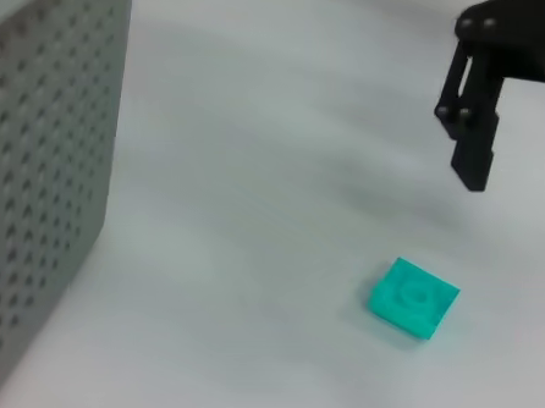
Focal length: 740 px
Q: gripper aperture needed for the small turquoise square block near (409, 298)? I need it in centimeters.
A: Something like 3cm.
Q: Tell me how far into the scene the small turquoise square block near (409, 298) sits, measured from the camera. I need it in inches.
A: 13in or so.
